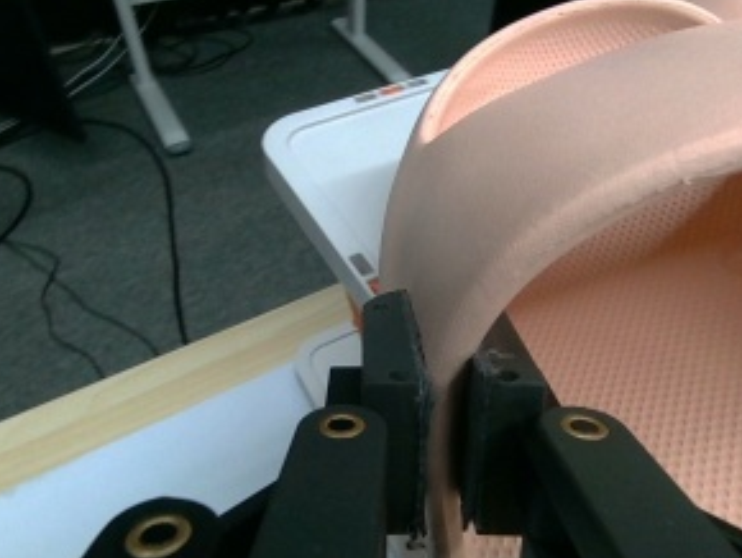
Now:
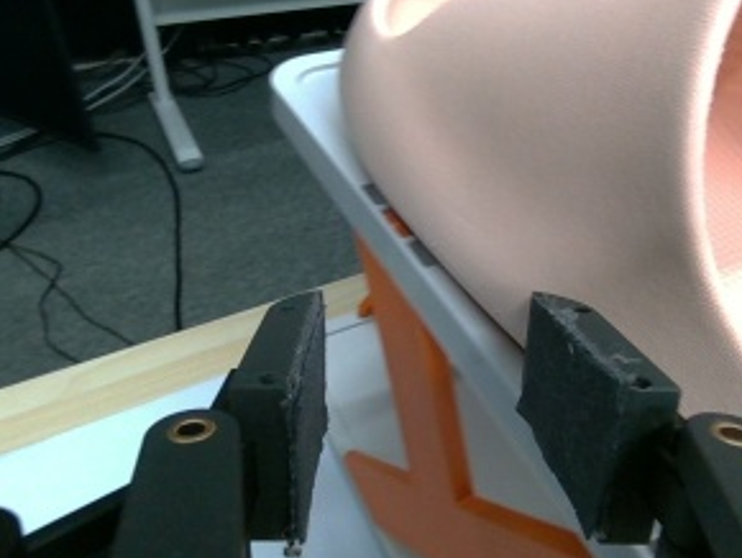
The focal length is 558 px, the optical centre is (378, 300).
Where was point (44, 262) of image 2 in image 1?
[41, 255]
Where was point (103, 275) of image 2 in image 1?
[101, 265]
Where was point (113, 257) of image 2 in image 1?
[109, 246]
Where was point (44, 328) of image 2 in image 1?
[48, 322]
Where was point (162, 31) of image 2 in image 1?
[138, 11]
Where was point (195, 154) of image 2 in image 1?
[182, 137]
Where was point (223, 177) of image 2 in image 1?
[212, 159]
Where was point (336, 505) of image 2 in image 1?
hidden
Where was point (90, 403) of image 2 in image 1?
[114, 418]
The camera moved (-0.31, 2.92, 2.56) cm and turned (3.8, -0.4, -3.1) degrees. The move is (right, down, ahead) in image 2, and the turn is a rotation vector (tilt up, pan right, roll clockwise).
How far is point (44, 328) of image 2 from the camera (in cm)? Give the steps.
Same point in image 1: (48, 322)
Lens distortion: small
Corrected for the turn = (48, 322) rotated by (-3.8, 0.4, 3.1) degrees = (50, 341)
Shift in y = 341 - 328 = 13 px
Pixels from centre = 341 - 300 = 41 px
Depth = (focal length · move down - pixels from centre · move ahead) / shift = (558 · 2.92 - 41 · 2.56) / 13 = (1629.36 - 104.96) / 13 = 1524.4 / 13 = 117.3 cm
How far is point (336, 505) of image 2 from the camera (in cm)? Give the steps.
Same point in image 1: hidden, so can't triangulate
Estimated depth ≈ 27.0 cm
